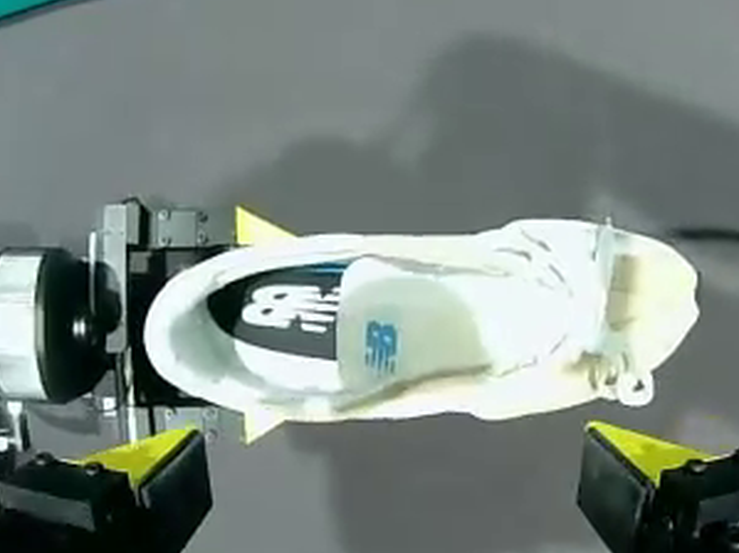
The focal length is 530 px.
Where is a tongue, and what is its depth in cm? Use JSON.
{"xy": [413, 322], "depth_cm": 22.3}
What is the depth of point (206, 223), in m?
0.264
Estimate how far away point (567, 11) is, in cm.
32.8
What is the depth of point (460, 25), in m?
0.325
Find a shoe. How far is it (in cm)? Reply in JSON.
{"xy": [522, 319], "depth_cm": 23.3}
